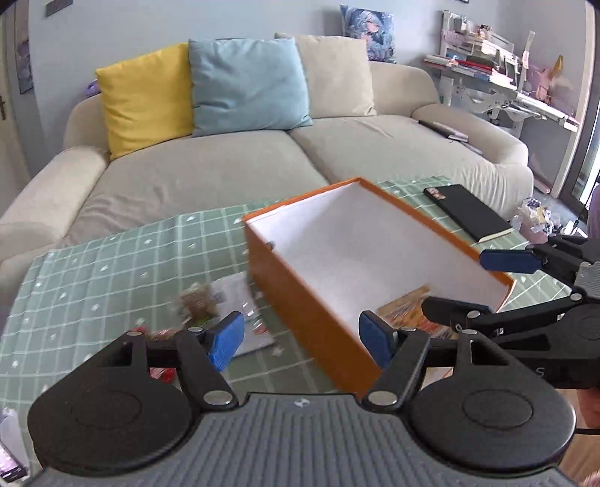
Along the viewing direction, how far away is the box at <300, 296>? Answer: 27.9 cm
Please tell me the depth of the surface at <383, 267> as seen from the camera. Answer: 44.1 cm
How far away does the bench at <113, 270> sit from the point where this was shot? Answer: 43.3 cm
The surface at <194, 251> is how far from the camera? Answer: 47.3 cm
If I'm looking through this camera, how far away is the surface at <95, 322>? Answer: 34.5 cm
How much distance lies between the surface at <259, 141> and the surface at <383, 267>, point to point? Answer: 61.2 cm
I want the one farther from the camera, the surface at <259, 141> or the surface at <480, 82>. Answer: The surface at <480, 82>
